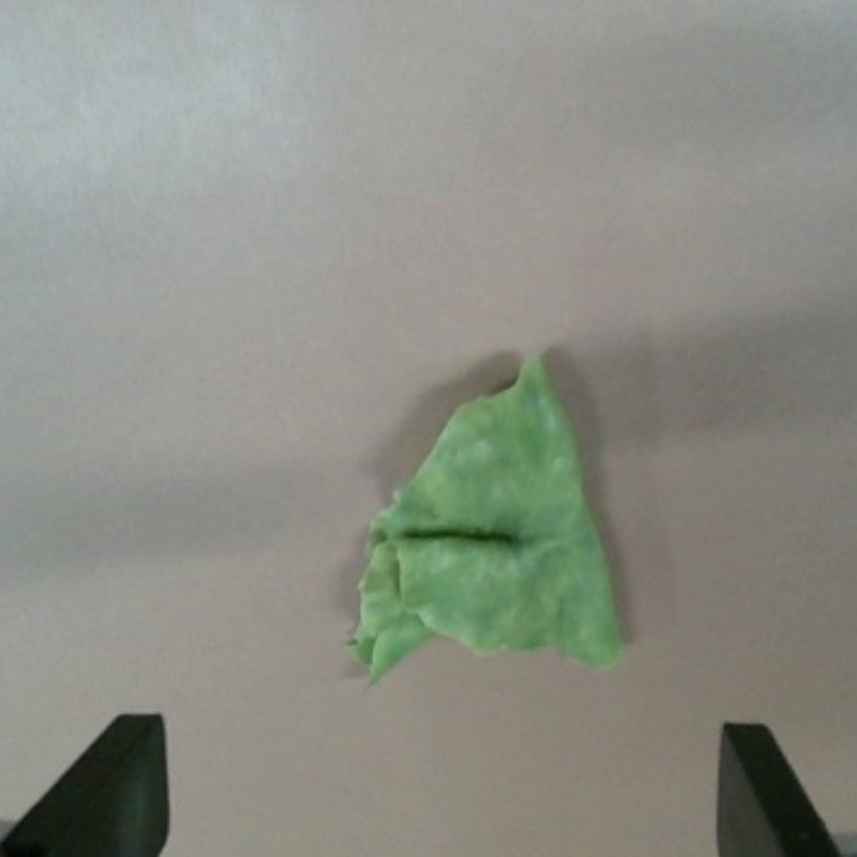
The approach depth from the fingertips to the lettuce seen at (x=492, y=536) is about 14cm.
